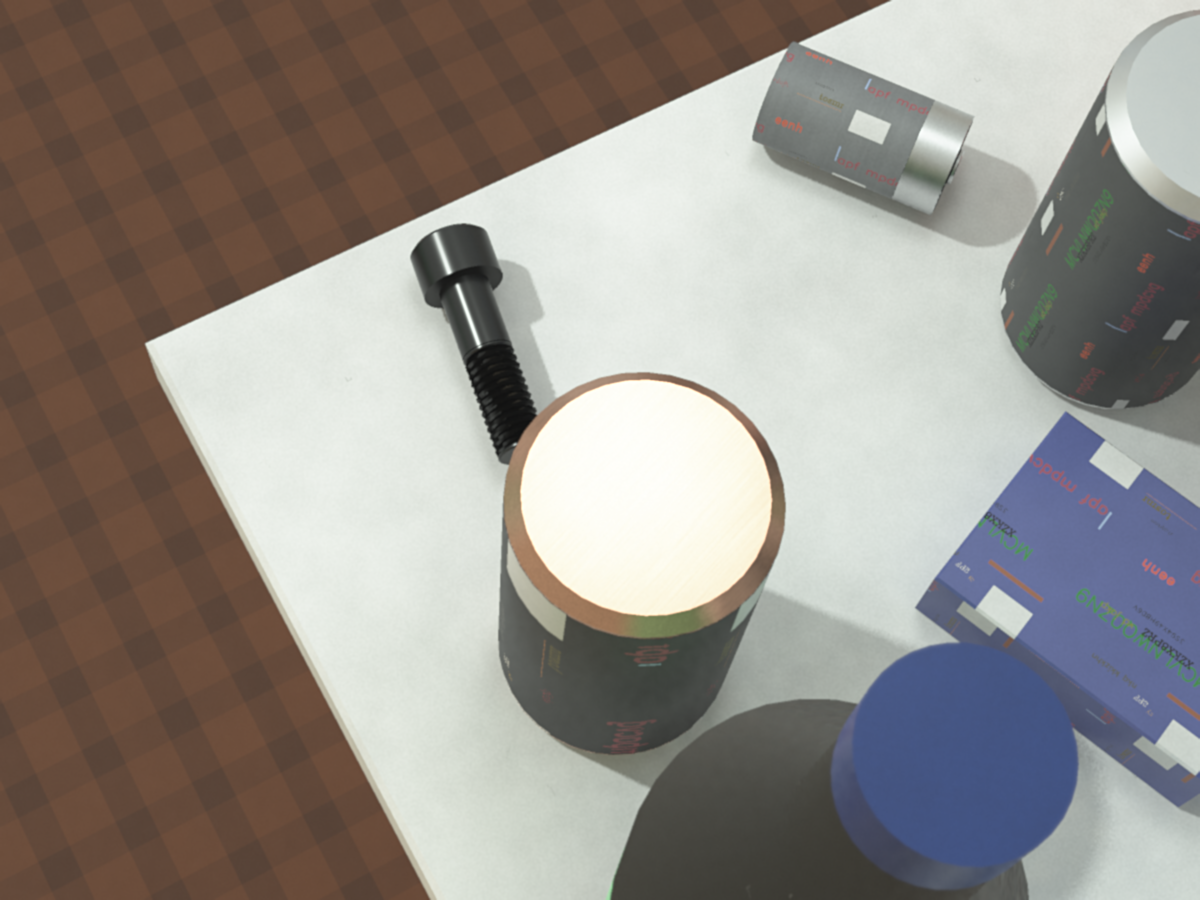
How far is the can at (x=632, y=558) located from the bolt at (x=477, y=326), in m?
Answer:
~0.152 m
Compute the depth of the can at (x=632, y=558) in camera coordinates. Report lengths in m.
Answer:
Around 0.463 m.
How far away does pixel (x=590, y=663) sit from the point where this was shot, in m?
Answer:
That's 0.487 m.
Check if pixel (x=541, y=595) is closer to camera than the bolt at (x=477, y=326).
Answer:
Yes
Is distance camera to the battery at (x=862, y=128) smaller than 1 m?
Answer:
Yes
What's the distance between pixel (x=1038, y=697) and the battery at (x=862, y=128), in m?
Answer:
My estimate is 0.370 m.
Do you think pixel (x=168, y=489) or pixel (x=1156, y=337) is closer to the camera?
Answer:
It looks like pixel (x=1156, y=337) is nearer.
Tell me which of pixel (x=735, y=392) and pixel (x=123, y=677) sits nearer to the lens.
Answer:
Pixel (x=735, y=392) is nearer the lens.
